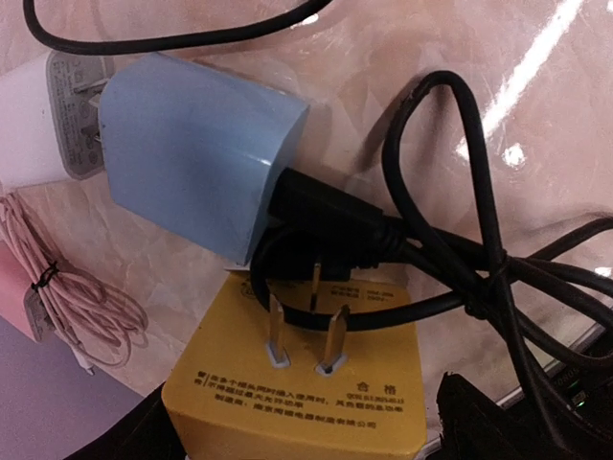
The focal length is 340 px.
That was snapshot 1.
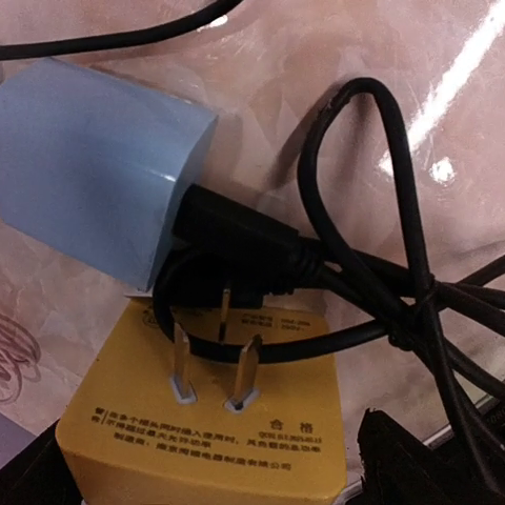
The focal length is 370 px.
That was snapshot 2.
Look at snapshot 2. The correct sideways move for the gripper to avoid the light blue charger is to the right.
